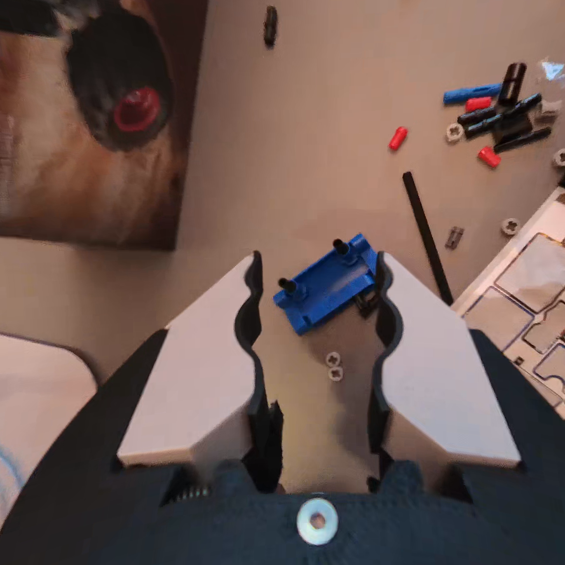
depth excess of the surface at (404, 260) over the surface at (215, 455): 9 cm.
depth excess of the surface at (342, 71) over the surface at (194, 444): 10 cm.
depth excess of the surface at (530, 256) over the surface at (376, 397): 7 cm.
camera-to-surface at (172, 379) distance: 8 cm.
3D distance between the surface at (404, 260) and the surface at (215, 455): 13 cm.
